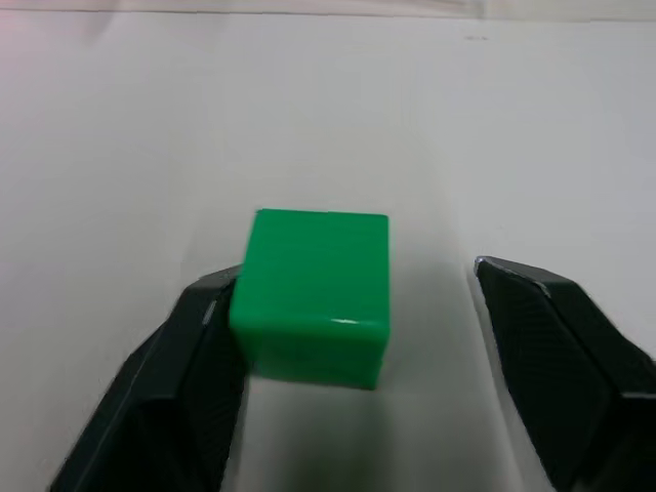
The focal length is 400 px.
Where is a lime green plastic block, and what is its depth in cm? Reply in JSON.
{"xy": [311, 304], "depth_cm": 7.1}
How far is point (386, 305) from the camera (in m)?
0.07
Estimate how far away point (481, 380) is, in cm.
9.0
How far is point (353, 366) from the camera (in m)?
0.08
